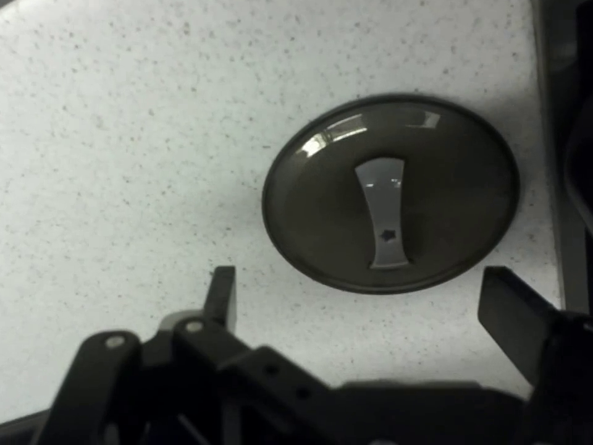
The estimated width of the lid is 4.3 in.
